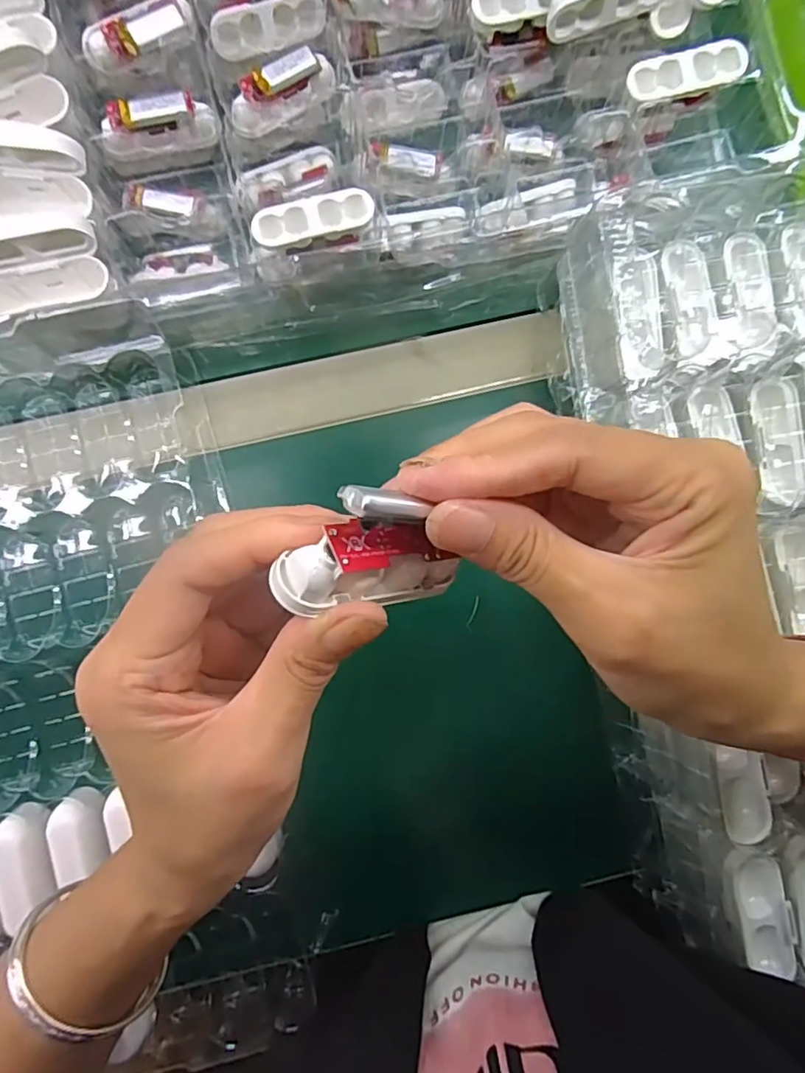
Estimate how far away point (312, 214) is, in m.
0.292
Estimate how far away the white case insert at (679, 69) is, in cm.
30.1
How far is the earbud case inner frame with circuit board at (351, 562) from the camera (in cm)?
16.4
